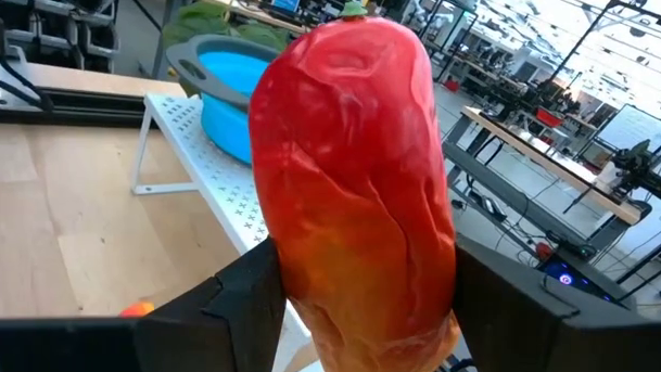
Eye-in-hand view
Operator: So how far away from us is the surface at [450, 21] in this picture in m? Number only.
Robot: 5.03
Operator: So how far away from us is the surface at [633, 271] in this picture in m? Number only.
Robot: 2.35
Operator: So how far away from us is the surface at [643, 206] in this picture in m? Number only.
Robot: 2.23
Operator: So how far away from us is the surface at [86, 23] in this picture in m? Number only.
Robot: 1.80
Operator: So how far away from us is the surface at [134, 112] in this picture in m? Number only.
Robot: 0.56
Operator: So how far away from us is the surface at [13, 141] in this picture in m? Number only.
Robot: 0.43
Operator: Tell me how far into the scene the surface at [27, 110] sits, measured from the camera. Give it in m. Number only.
Robot: 0.45
